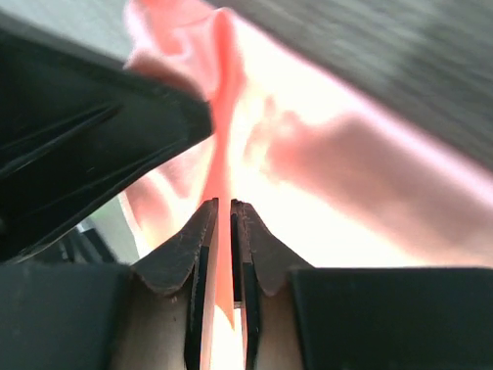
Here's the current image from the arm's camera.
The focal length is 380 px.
Left/right offset of the cloth near x=346, y=183 with respect to the end effector? -> right by 4.2 centimetres
What distance separates the cloth near x=346, y=183 from the camera? -> 13.2 centimetres
